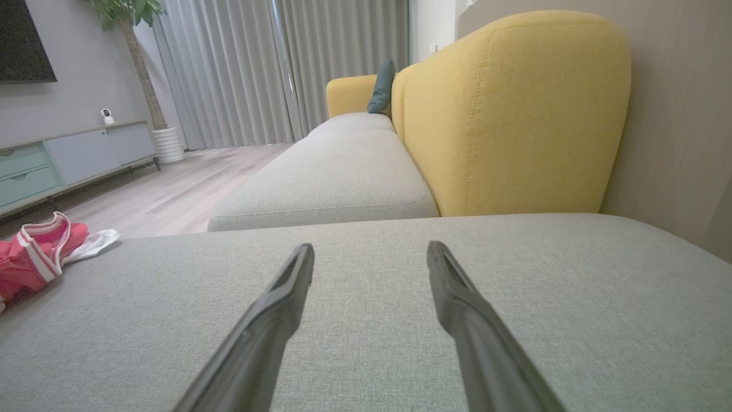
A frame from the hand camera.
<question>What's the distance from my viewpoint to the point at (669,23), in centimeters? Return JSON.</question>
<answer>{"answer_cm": 40.3}</answer>
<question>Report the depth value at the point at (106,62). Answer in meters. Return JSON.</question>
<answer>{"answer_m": 2.546}</answer>
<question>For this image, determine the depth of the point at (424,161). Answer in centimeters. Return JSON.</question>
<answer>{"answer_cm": 87.3}</answer>
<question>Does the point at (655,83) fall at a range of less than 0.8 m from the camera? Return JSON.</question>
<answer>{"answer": true}</answer>
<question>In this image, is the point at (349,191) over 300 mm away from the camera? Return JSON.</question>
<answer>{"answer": true}</answer>
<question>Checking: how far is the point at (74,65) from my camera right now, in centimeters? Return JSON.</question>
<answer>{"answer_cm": 225.5}</answer>
